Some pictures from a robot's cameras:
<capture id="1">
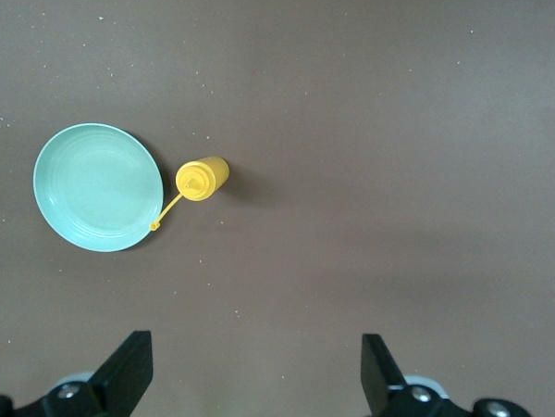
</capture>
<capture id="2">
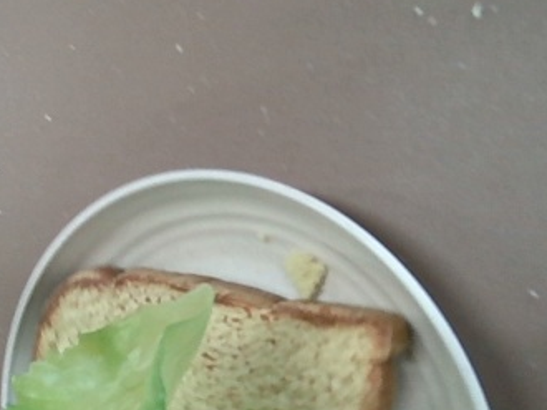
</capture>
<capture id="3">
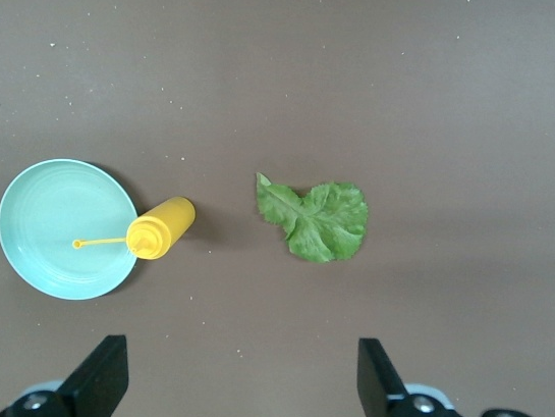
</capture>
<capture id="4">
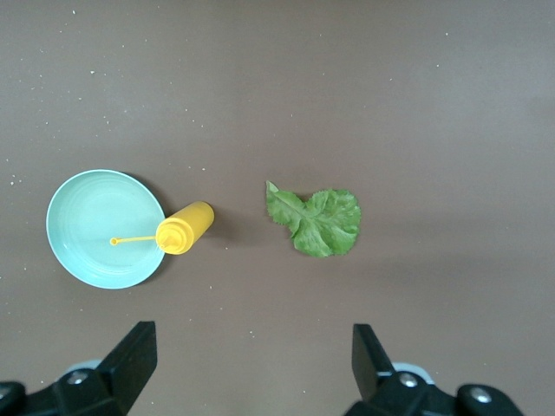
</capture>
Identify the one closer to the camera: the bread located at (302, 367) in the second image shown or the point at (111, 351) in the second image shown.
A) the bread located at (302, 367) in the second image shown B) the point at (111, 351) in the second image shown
B) the point at (111, 351) in the second image shown
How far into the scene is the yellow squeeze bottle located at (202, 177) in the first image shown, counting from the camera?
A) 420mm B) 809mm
A) 420mm
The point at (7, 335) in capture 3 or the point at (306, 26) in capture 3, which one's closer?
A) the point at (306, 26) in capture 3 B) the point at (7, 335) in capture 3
A) the point at (306, 26) in capture 3
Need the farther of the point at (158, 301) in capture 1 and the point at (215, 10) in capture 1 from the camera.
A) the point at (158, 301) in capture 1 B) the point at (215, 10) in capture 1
A) the point at (158, 301) in capture 1
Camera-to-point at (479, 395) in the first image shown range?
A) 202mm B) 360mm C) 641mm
C) 641mm
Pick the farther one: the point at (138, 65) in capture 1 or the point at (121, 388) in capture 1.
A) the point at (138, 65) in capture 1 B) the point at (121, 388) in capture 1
A) the point at (138, 65) in capture 1
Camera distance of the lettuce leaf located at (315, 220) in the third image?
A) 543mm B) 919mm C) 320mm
A) 543mm
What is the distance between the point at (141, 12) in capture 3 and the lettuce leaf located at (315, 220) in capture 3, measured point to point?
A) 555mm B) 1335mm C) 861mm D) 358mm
D) 358mm
